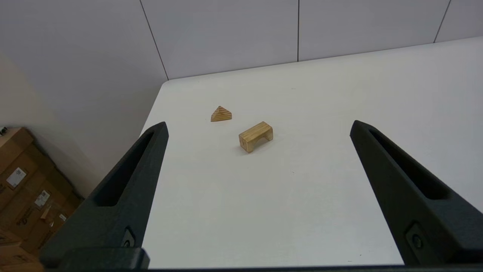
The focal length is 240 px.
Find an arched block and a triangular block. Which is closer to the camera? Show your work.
Arched block: at (255, 136), depth ≈ 44.8 cm
Triangular block: at (220, 113), depth ≈ 54.7 cm
Depths: 44.8 < 54.7
Answer: arched block
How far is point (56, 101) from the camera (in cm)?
77.4
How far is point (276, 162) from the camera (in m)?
0.432
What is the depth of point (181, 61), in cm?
70.7
